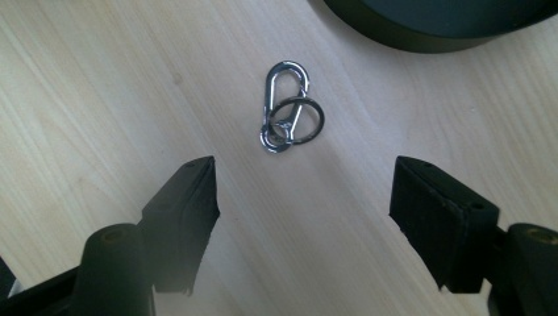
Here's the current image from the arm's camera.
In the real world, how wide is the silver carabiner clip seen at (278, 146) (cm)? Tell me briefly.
About 3.1 cm.

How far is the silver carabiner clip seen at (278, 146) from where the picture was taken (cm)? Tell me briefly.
Somewhere near 15.7 cm.

